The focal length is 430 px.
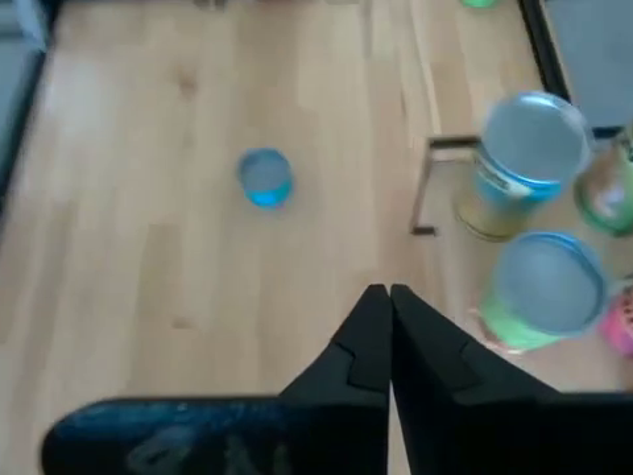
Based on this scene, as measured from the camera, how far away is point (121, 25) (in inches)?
26.89

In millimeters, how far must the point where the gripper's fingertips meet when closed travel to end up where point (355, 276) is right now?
382

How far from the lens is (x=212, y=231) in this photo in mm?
531

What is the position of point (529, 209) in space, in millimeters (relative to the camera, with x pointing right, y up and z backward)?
(144, 19, -279)

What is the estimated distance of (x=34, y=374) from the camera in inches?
19.28

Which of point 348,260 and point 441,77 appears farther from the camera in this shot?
point 441,77

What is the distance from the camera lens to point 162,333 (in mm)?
490

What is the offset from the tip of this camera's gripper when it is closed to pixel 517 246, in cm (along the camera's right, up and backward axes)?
(10.1, 1.4, -13.9)

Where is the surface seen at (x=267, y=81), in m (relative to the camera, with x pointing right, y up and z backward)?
(-0.069, 0.220, -0.611)

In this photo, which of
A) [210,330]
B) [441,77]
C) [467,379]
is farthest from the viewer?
[441,77]

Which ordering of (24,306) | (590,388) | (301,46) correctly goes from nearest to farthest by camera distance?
(590,388) → (24,306) → (301,46)

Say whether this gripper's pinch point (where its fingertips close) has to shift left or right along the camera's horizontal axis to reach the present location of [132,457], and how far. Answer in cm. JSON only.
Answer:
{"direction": "left", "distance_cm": 3.4}

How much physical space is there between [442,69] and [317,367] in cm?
60.6

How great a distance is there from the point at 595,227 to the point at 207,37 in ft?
1.917

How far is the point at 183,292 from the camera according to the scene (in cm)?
50.5

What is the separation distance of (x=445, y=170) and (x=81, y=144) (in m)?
0.496

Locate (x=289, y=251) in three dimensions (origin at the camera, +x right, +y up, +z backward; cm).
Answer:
(-3.1, -1.6, -50.9)

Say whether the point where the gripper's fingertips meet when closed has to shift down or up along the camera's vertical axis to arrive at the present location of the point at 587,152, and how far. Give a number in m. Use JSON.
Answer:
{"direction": "up", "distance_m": 0.071}

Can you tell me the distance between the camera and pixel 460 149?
344 mm

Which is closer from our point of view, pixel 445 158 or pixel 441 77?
pixel 445 158

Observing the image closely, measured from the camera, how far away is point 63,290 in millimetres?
523

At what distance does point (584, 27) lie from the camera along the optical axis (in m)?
1.626

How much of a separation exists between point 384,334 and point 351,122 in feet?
1.715

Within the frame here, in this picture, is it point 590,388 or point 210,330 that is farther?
point 210,330

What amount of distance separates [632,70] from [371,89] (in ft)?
4.983

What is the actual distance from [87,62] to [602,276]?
2.356ft

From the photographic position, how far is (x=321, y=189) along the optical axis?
53.6 cm
